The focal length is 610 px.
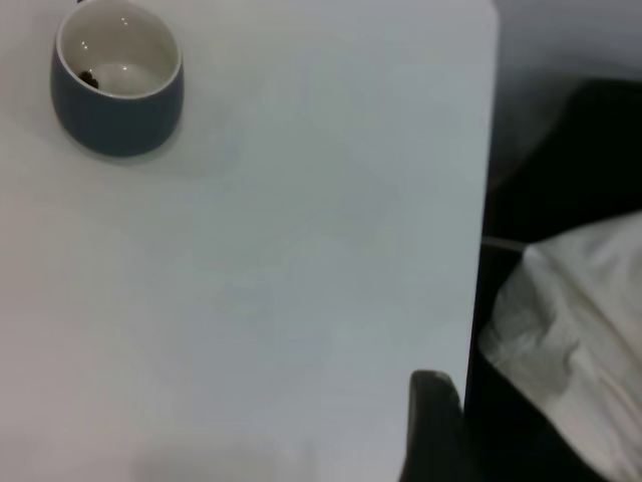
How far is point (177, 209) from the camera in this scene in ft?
1.57

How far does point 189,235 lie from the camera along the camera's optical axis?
0.47m

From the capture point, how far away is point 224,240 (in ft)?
1.58

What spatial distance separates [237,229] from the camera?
488 mm

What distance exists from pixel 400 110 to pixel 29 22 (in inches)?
12.67

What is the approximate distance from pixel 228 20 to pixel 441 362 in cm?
35.0

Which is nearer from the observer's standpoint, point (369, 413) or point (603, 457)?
point (369, 413)

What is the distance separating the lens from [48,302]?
0.43m

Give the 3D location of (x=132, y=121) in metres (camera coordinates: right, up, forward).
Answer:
(-0.129, 0.088, 0.433)

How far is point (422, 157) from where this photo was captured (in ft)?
1.85

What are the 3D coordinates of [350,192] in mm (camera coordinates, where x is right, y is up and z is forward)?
(30, 47, 530)

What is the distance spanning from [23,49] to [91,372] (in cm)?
25.7

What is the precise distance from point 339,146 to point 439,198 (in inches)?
4.08

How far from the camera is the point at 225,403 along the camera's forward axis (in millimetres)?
446

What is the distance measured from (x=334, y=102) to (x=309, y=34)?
0.233 feet

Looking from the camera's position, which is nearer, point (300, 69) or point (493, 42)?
point (300, 69)

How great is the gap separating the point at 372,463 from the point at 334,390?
2.41 inches

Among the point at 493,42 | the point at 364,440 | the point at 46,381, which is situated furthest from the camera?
the point at 493,42

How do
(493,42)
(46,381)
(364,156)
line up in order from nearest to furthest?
1. (46,381)
2. (364,156)
3. (493,42)

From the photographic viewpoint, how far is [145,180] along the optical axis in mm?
477

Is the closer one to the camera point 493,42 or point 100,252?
point 100,252

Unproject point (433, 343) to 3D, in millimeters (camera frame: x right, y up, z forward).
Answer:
(99, -82, 512)

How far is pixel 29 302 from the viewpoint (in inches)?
16.76
